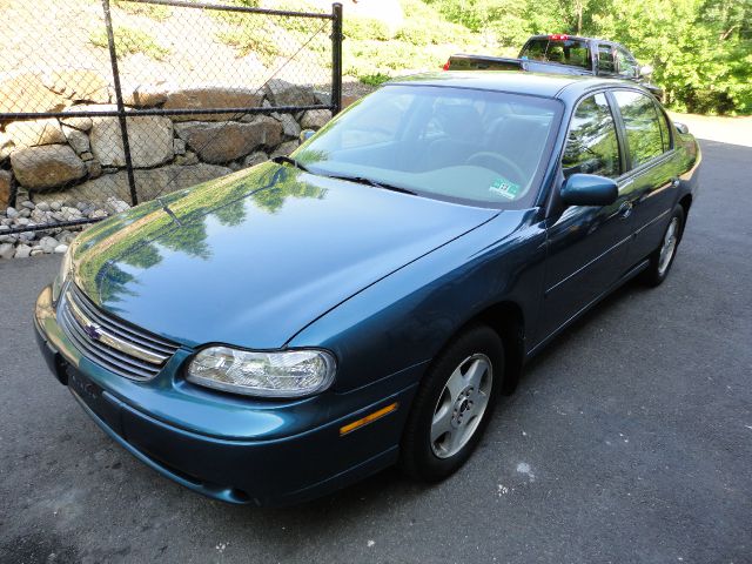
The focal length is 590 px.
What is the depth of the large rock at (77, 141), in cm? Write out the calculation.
Edge pixels: (63, 125), (87, 152)
Actual size ~ 34.5 cm
Apparent size = sqrt((87 - 63)**2 + (152 - 125)**2) = 36 px
Depth = focal length * actual size / apparent size = 590 * 34.5 / 36 = 565.4 cm
